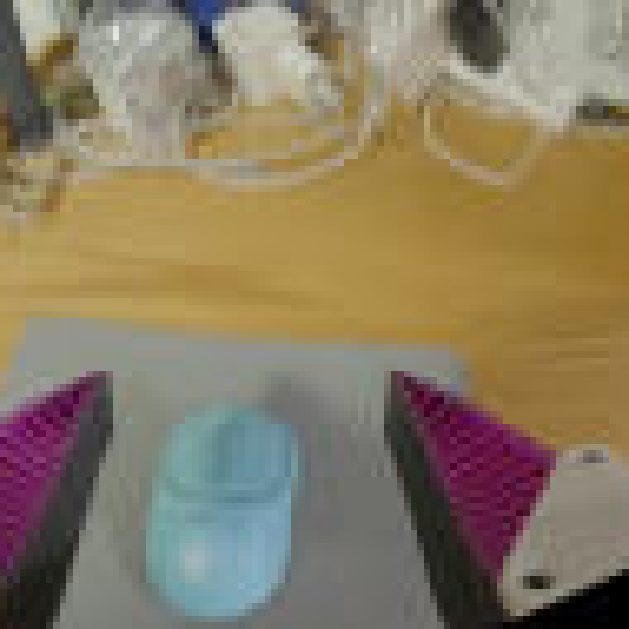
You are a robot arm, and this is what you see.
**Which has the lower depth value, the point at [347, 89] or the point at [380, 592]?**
the point at [380, 592]

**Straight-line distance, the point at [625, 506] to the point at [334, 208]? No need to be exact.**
327 mm

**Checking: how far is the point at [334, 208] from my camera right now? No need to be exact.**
395 mm

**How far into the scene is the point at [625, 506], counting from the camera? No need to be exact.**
91 mm

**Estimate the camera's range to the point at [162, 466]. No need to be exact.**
262 mm

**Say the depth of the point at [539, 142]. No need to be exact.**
436 mm

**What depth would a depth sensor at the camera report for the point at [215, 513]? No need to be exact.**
239 mm

